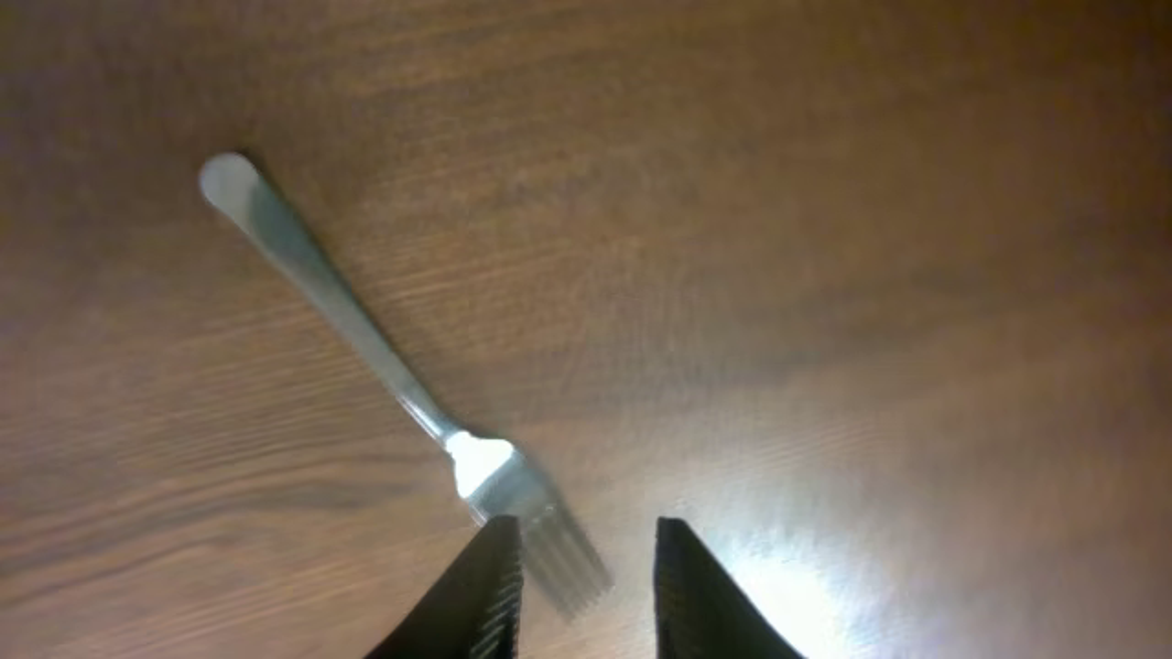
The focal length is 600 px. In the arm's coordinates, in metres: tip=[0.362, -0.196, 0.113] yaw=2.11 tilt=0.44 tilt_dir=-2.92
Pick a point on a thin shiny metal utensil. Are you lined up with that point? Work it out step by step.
Thin shiny metal utensil: pixel (502, 486)
Where the gripper would land: (534, 420)
Offset right in the picture ≈ -0.012 m
Offset up in the picture ≈ -0.023 m
Picture right, in the arm's axes = (cos(yaw), sin(yaw)) = (cos(2.11), sin(2.11)) = (-0.513, 0.858)
Picture up, in the arm's axes = (-sin(yaw), cos(yaw)) = (-0.858, -0.513)
Move = offset right × picture right + offset up × picture up = -0.012 × (-0.513, 0.858) + (-0.023) × (-0.858, -0.513) = (0.026, 0.002) m
Goal = tip + move = (0.362, -0.196) + (0.026, 0.002) = (0.388, -0.194) m
Distance to move = √(0.026² + 0.002²) = 0.026 m
Lined up (within 0.02 m)? 0.026 ≥ 0.02, so no
